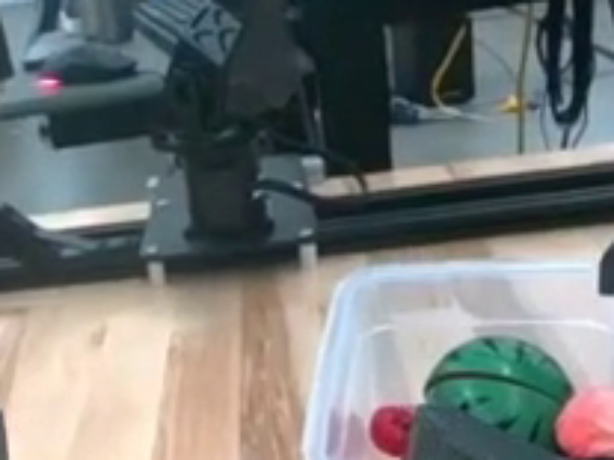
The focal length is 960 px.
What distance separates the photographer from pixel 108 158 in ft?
3.504

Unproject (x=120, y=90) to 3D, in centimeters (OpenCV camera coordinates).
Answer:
(-20.2, -15.0, 102.7)

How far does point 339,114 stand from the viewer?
1.080m

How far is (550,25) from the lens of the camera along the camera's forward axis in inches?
58.49

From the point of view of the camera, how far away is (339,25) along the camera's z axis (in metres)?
1.046

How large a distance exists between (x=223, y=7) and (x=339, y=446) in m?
0.358

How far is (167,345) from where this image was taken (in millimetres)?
584

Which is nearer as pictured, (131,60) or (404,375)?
(404,375)

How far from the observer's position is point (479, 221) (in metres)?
0.706

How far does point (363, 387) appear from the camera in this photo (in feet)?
1.291

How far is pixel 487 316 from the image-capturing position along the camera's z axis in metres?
0.419

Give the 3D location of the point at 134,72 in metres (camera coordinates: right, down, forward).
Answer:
(-0.191, -0.173, 1.055)

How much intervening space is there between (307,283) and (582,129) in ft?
3.291

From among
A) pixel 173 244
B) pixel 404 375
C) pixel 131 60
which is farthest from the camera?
pixel 131 60

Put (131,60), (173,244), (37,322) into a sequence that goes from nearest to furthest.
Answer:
(37,322) < (173,244) < (131,60)

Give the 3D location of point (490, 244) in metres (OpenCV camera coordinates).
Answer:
(0.120, 0.011, 0.691)

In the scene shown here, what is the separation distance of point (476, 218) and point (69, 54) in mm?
621

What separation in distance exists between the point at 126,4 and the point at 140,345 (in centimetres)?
85.9

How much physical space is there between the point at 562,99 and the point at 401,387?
3.950 ft

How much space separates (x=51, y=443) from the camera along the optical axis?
48.8 centimetres

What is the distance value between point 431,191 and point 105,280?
0.250 meters

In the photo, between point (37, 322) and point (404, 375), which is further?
point (37, 322)
